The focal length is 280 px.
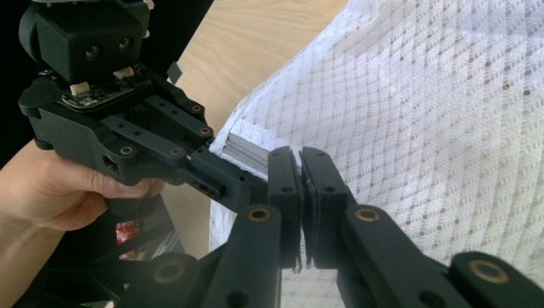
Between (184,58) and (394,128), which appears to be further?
(184,58)

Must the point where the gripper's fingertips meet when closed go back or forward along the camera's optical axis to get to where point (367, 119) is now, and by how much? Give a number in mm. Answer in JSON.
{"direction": "forward", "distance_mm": 46}

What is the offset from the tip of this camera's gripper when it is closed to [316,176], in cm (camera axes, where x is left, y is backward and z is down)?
(-0.4, 3.1, 0.0)

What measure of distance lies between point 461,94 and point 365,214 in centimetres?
10.2

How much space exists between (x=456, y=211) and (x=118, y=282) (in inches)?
58.10

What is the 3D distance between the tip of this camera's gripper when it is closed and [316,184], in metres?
0.04

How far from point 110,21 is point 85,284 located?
4.634 ft

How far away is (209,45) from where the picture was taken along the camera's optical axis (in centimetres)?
35.4

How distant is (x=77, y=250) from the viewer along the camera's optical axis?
4.061ft

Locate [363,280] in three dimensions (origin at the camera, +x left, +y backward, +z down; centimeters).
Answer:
(-2.1, -6.4, 2.9)

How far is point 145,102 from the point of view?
16.3 cm

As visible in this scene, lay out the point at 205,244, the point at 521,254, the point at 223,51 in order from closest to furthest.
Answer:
the point at 521,254
the point at 205,244
the point at 223,51

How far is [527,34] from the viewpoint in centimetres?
11.8

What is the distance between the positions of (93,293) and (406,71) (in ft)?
4.99

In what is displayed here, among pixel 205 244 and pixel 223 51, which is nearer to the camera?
pixel 205 244

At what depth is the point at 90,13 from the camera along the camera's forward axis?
13.6 centimetres

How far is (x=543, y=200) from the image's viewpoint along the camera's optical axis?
0.10 meters

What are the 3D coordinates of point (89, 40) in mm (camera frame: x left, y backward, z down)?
(88, -133, -54)

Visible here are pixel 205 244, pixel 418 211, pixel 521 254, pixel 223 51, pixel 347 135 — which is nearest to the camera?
pixel 521 254

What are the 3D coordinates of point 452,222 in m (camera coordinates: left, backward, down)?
(-0.078, -0.120, 0.030)

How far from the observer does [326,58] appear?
170mm

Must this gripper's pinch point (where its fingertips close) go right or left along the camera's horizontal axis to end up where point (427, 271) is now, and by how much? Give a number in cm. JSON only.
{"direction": "right", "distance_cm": 2.0}

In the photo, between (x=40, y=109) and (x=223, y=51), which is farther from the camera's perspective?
(x=223, y=51)

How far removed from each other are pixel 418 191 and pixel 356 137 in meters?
0.04

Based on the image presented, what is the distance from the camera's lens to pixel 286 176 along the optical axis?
83 millimetres

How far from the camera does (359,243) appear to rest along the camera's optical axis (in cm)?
6.0
